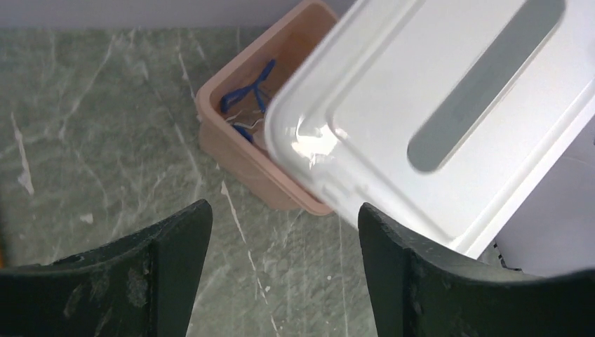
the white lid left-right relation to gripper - Right
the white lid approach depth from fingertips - 3.4 inches
